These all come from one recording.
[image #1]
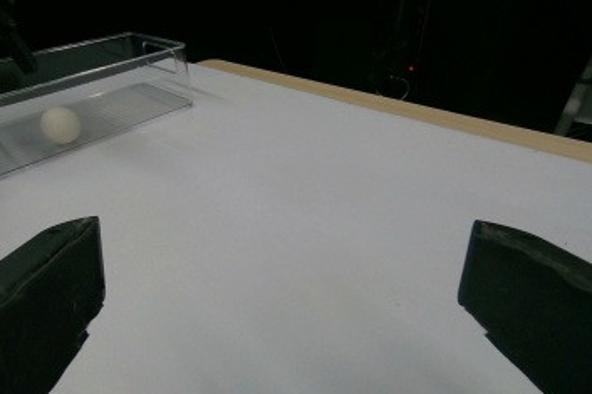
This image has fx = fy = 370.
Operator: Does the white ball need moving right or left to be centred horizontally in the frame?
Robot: Right
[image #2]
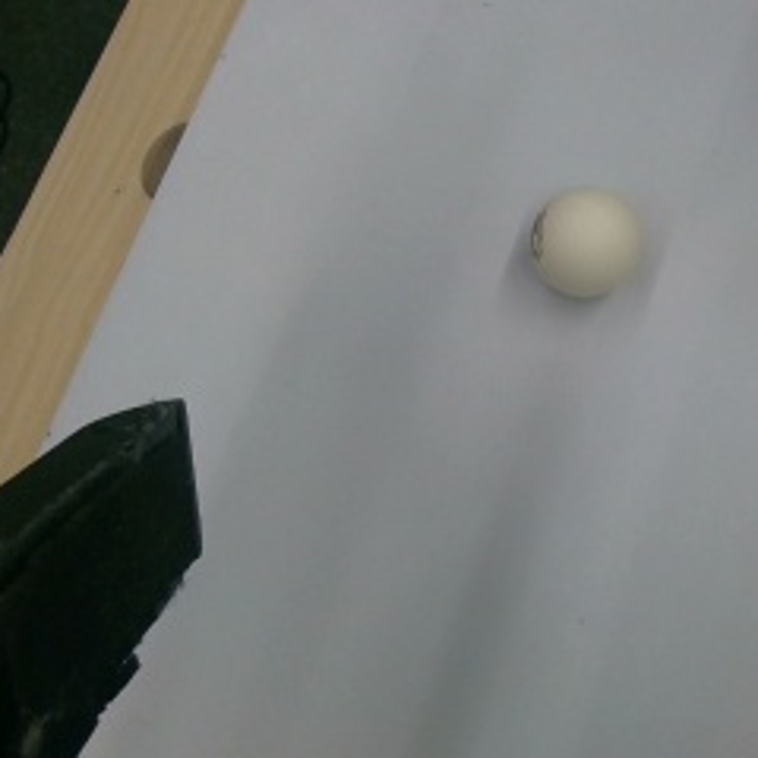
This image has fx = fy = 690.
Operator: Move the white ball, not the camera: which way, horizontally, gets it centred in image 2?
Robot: Left
